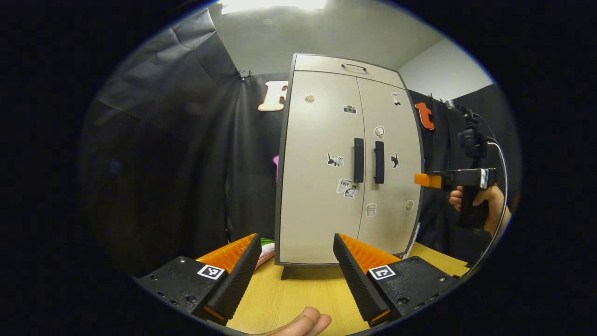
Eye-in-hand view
Q1. Camera distance of the surface at (281, 188)? Measure in cm.
A1. 43.3 centimetres

Q2. If I'm looking through this camera, how far away is the surface at (189, 227)? Measure in cm.
A2. 50.1 centimetres

Q3. Give me the depth of the surface at (399, 219). Measure in cm.
A3. 39.9 centimetres

Q4. What's the straight distance from the surface at (199, 159) over to the surface at (281, 188)? Measure in cm.
A4. 47.2 centimetres

Q5. Tell me the distance from the viewpoint to the surface at (307, 88). Measure in cm.
A5. 45.3 centimetres

Q6. Depth of the surface at (399, 216) from the viewer? Measure in cm.
A6. 40.0 centimetres

